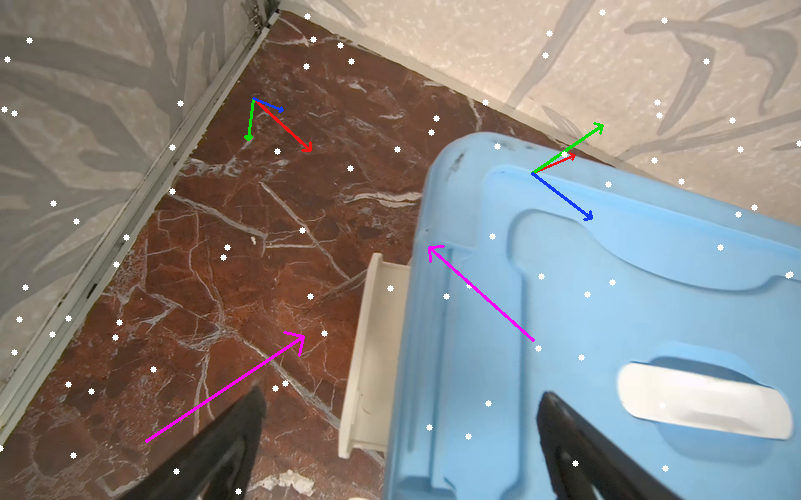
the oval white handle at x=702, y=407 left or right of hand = right
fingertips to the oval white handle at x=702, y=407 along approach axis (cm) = 3
